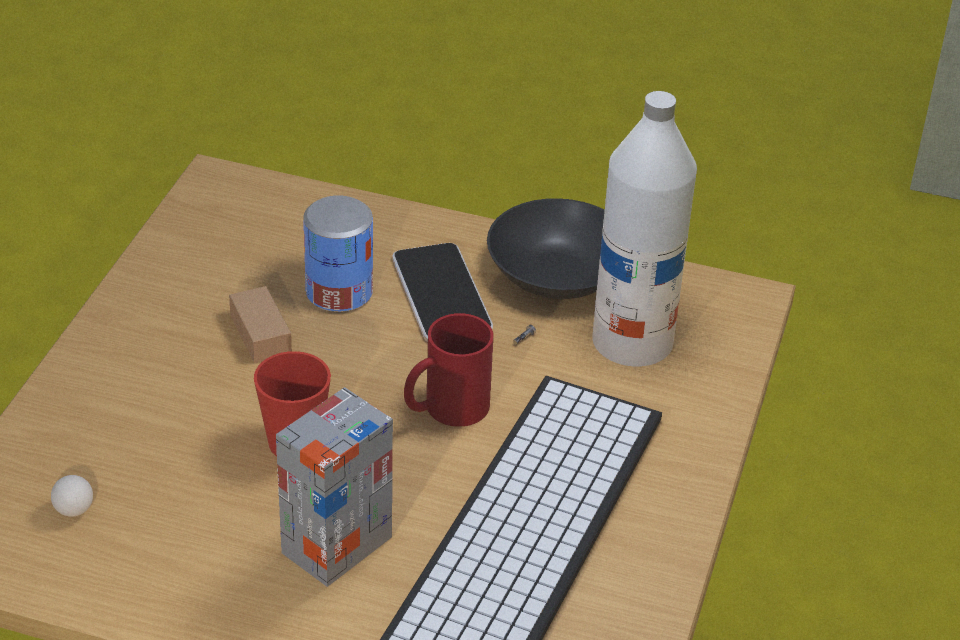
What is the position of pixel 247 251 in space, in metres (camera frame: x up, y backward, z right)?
(0.078, -2.145, -0.264)

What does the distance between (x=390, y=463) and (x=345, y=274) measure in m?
0.340

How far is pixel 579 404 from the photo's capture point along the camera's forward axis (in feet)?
6.381

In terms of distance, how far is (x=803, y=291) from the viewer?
3.543 m

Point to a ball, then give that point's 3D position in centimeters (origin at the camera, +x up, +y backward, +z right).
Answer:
(72, 495), at (-16.7, -179.8, -38.7)

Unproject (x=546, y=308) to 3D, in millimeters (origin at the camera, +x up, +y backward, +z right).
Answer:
(13, -2086, 73)

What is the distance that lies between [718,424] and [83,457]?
64.6cm

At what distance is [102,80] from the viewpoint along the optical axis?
3998 millimetres

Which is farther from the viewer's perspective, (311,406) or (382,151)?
(382,151)

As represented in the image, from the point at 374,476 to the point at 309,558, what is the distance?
10.3 centimetres

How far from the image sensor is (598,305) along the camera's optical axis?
2.005 meters

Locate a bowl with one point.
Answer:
[549,246]

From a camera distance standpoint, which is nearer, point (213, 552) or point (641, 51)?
point (213, 552)

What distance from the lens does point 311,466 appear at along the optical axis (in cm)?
167.9

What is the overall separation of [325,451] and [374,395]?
29.4cm

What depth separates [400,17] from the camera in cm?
423.2

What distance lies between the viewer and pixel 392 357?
79.36 inches

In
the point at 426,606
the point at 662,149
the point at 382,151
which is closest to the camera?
the point at 426,606

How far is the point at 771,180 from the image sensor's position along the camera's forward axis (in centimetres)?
380.9
